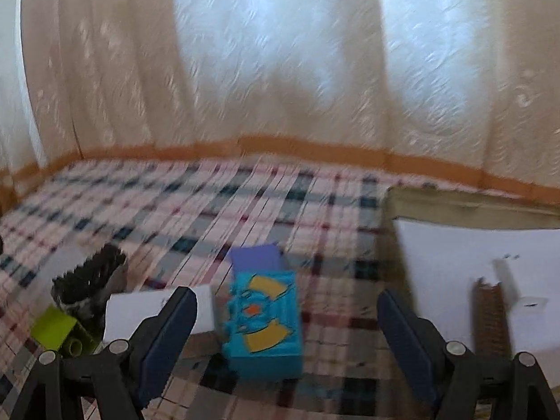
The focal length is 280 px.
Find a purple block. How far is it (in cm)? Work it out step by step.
Pixel: (258, 258)
Endpoints: (231, 261), (281, 257)
Size in the image = sqrt((281 - 231)^2 + (261 - 257)^2) = 50 px
Actual size ≈ 3.8 cm
Distance from the camera = focal length * actual size / size in the image = 280 * 3.8 / 50 = 21.3 cm
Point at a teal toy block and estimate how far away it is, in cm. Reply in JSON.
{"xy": [263, 326], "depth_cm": 14.4}
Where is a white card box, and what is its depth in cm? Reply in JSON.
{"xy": [133, 312], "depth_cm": 15.2}
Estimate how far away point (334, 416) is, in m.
0.122
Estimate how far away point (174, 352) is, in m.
0.083
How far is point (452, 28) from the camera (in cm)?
22.1
